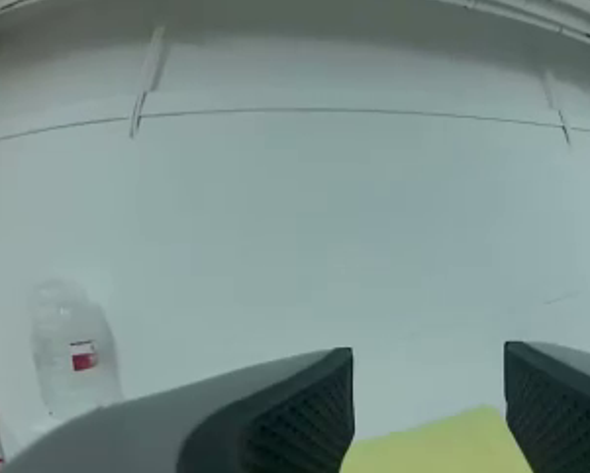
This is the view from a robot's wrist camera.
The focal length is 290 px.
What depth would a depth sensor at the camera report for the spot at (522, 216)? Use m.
1.20

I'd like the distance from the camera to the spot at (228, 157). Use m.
1.36

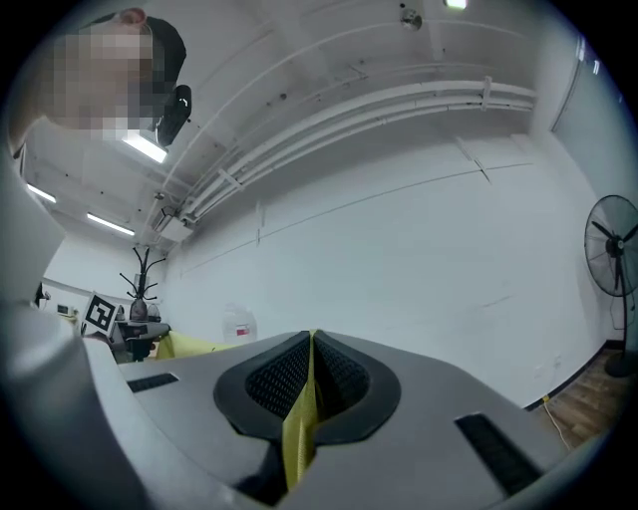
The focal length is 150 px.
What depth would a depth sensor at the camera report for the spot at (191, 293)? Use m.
2.18

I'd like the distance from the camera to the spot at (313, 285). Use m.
1.27

